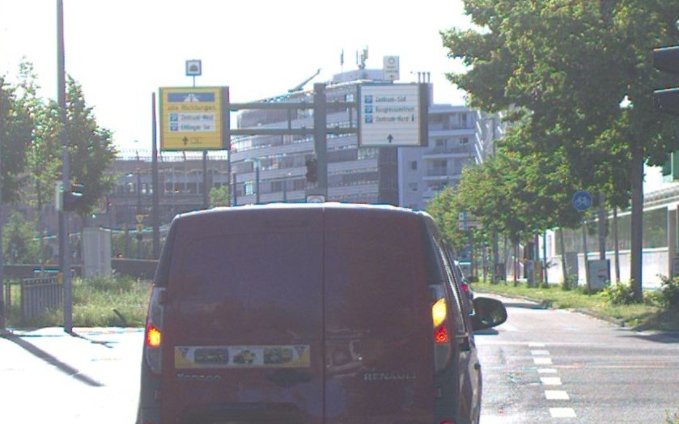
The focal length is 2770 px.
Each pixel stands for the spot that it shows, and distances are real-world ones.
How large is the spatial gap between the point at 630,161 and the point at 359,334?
6439 centimetres

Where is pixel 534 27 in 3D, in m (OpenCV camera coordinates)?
(4.00, -3.77, 56.97)

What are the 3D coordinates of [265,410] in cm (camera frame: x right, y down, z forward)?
(-37, 99, 1385)

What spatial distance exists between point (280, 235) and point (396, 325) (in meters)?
0.75

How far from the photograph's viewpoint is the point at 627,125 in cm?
6517

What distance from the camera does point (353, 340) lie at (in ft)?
45.4

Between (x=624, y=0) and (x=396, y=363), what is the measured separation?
45.0 m

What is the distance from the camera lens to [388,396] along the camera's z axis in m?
13.8

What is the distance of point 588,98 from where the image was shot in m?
64.6

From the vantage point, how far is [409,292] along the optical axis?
13874mm

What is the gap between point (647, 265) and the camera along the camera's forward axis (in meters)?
78.7

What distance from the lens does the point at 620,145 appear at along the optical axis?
7768cm

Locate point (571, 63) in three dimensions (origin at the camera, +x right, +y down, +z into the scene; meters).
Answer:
(4.90, -3.11, 58.62)

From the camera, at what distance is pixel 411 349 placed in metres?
13.8

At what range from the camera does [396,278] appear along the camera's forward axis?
13.9 m

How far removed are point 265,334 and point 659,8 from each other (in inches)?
1655

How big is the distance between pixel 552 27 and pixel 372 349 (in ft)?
143
